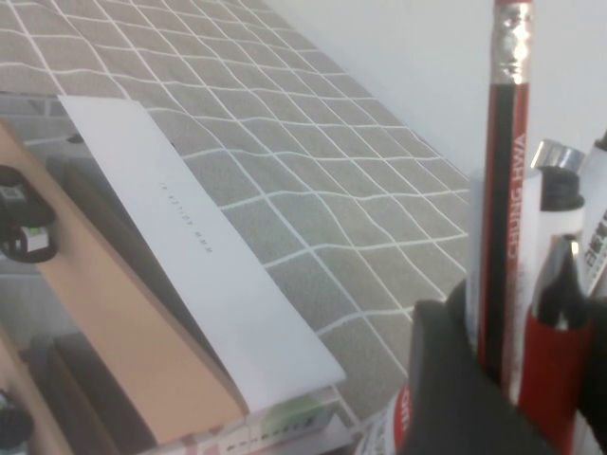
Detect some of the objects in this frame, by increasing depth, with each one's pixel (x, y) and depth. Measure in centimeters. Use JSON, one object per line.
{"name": "black plastic part", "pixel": [561, 300], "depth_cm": 10.4}
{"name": "red marker", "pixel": [511, 38], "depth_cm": 10.4}
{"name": "black plastic part", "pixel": [561, 186], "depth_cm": 13.0}
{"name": "brown cardboard strip", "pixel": [172, 383], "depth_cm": 18.8}
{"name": "white paper strip", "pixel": [272, 356], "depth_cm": 21.3}

